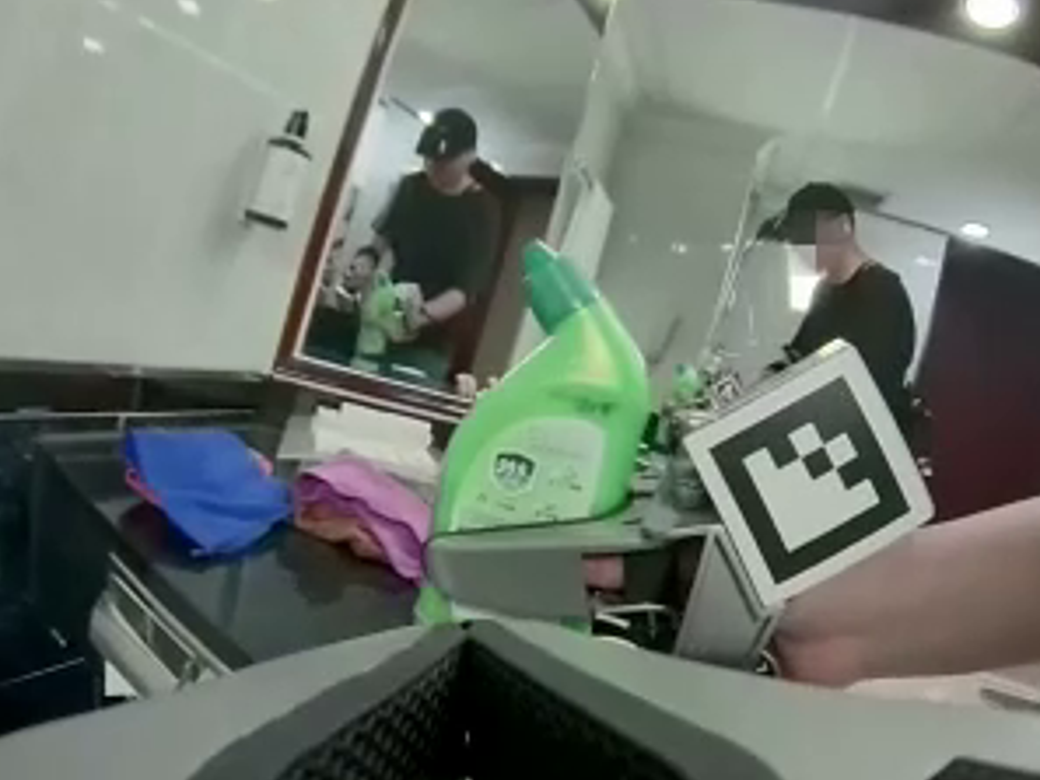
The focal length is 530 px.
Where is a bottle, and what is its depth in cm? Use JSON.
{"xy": [544, 438], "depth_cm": 21.7}
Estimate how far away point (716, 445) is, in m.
0.152
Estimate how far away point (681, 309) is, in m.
2.102
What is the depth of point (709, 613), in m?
0.156
